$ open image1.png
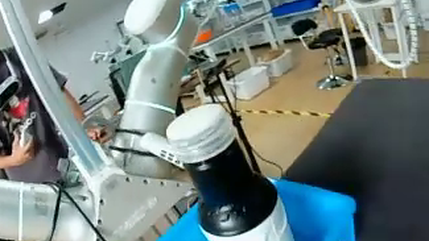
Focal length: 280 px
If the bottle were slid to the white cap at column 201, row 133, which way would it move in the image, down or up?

up

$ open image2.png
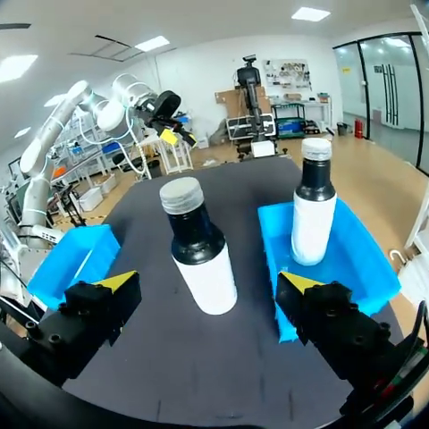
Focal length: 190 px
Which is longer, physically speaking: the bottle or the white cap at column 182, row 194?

the bottle

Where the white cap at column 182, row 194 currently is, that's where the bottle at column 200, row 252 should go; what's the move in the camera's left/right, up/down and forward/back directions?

left 1.3 cm, up 5.6 cm and back 2.4 cm

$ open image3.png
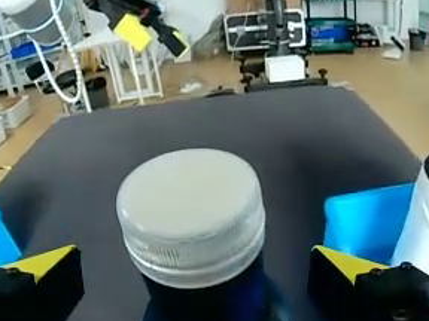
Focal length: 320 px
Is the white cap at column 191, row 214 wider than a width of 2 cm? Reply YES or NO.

YES

